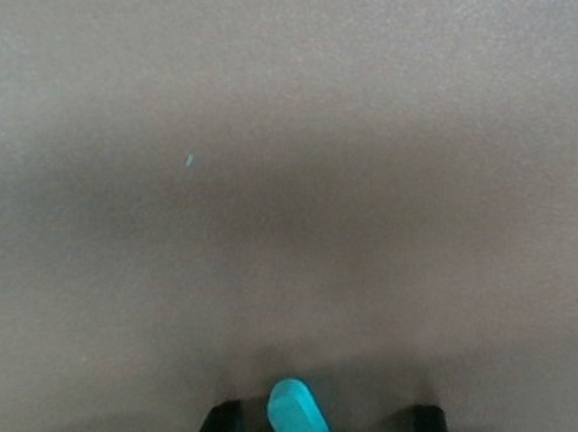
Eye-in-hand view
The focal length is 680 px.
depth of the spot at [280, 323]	0.153 meters
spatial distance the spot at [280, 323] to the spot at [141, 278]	0.032 meters
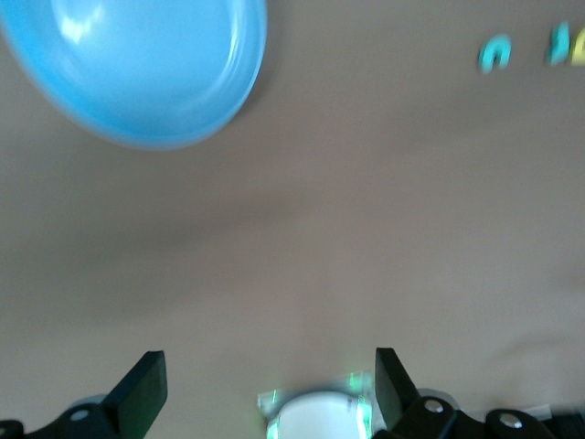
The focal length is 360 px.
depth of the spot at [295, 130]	0.348 meters
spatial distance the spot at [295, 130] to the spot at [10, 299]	0.411 meters
